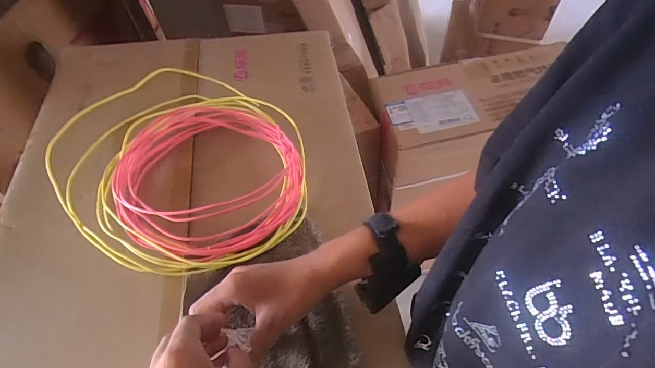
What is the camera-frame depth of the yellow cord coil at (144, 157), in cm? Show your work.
Opposite edges: (46, 172), (306, 172)
Physical size across the line of sight ~ 33.6 cm
Size in the image = 306 - 46 = 260 px
Focal length ~ 380 px
Distance from the camera = focal length * physical size / size in the image = 380 * 33.6 / 260 = 49.1 cm
